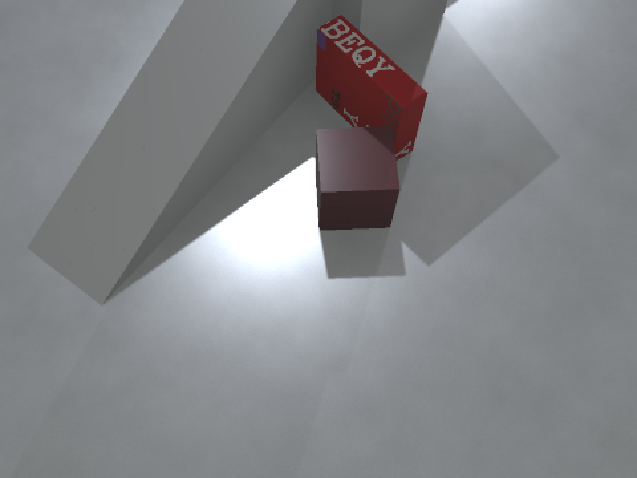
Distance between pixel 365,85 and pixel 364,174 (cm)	5.0 centimeters
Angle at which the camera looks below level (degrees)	62°
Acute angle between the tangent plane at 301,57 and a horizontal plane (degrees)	90°
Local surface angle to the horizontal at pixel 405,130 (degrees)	90°
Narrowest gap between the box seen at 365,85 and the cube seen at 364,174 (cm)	0.4 centimeters
